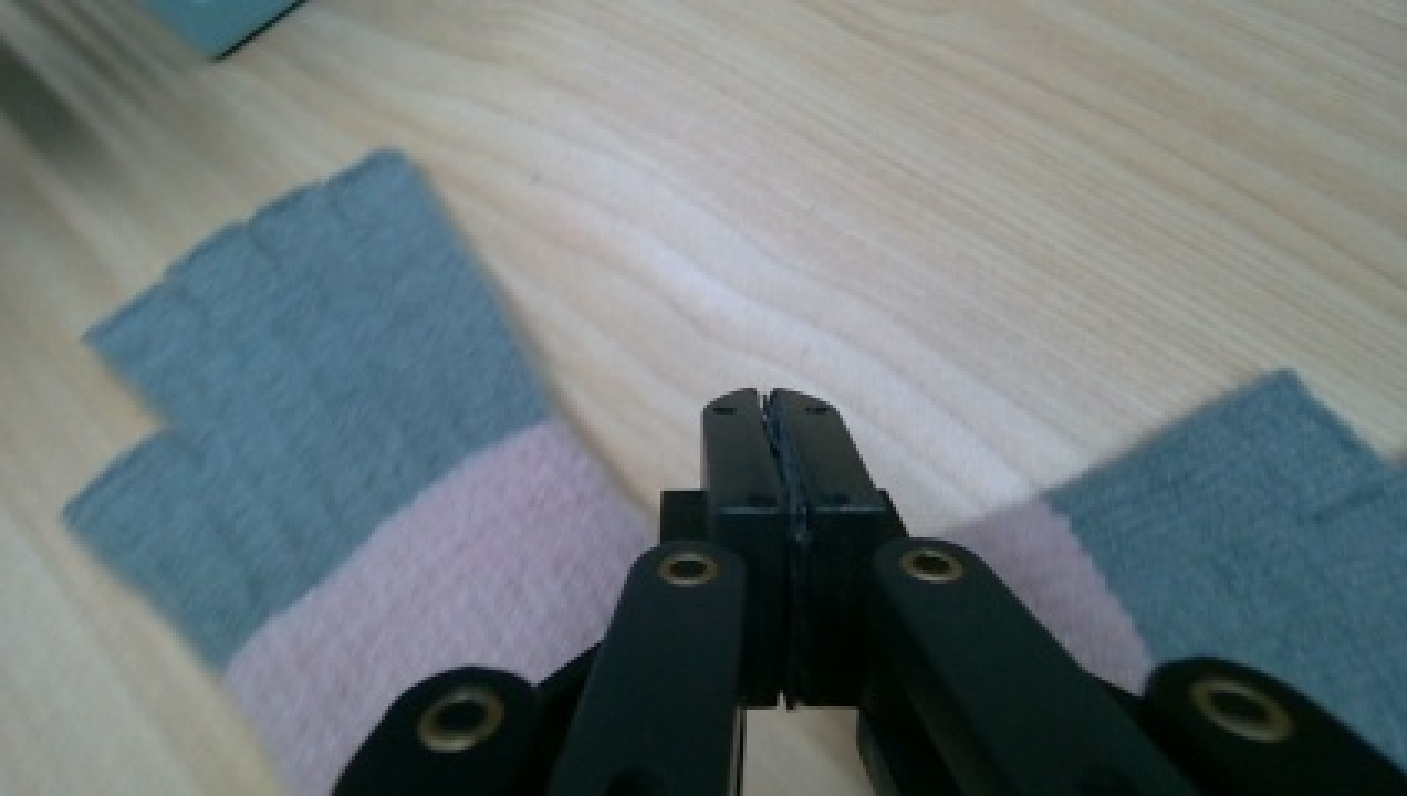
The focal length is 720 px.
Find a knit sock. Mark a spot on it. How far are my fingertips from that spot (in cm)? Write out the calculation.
Where the fingertips would meet: at (759, 439), depth ≈ 11.2 cm
Knit sock: at (370, 522), depth ≈ 15.6 cm
Ahead = object depth - fingertip depth = 15.6 - 11.2 = 4.4 cm
Right of the fingertips ≈ -8.1 cm
Down from the fingertips ≈ 2.1 cm
Distance = √(ahead² + right² + down²) = √(4.4² + (-8.1)² + 2.1²) = 9.5 cm
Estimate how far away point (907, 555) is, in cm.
7.1
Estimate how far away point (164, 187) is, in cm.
21.2
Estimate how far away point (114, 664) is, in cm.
15.8
